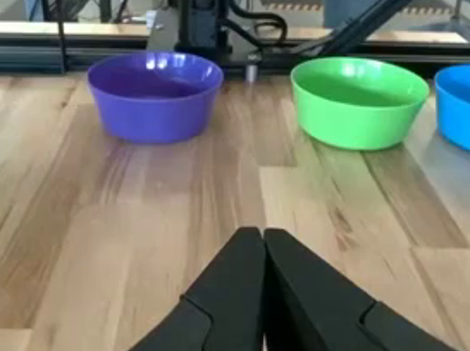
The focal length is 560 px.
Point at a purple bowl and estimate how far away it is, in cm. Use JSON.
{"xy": [155, 86], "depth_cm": 54.0}
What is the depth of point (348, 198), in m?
0.409
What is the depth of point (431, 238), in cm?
37.0
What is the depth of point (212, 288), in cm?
7.7
